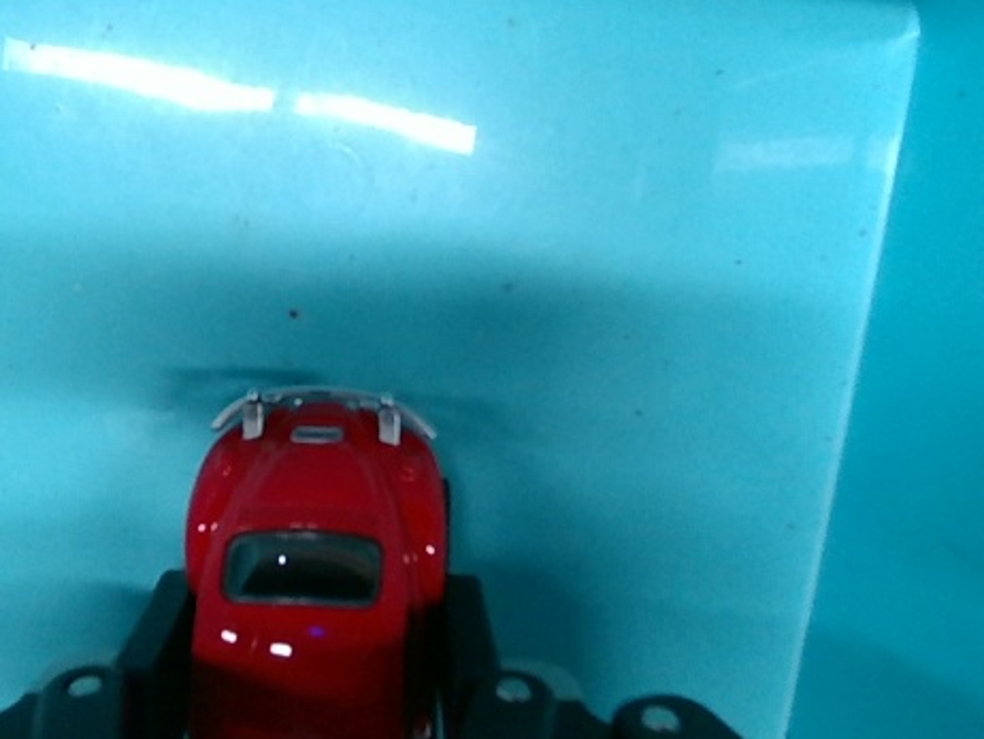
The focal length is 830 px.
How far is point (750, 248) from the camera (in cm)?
16.2
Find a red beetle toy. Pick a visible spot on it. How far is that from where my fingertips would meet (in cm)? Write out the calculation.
Where the fingertips would meet: at (325, 622), depth ≈ 16.4 cm
Red beetle toy: at (312, 586), depth ≈ 12.2 cm
Ahead = object depth − fingertip depth = 12.2 − 16.4 = -4.2 cm
Right of the fingertips ≈ 0.1 cm
Down from the fingertips ≈ -2.0 cm
Total distance = √(ahead² + right² + down²) = √((-4.2)² + 0.1² + (-2.0)²) = 4.7 cm
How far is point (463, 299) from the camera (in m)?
0.160
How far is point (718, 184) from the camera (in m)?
0.160
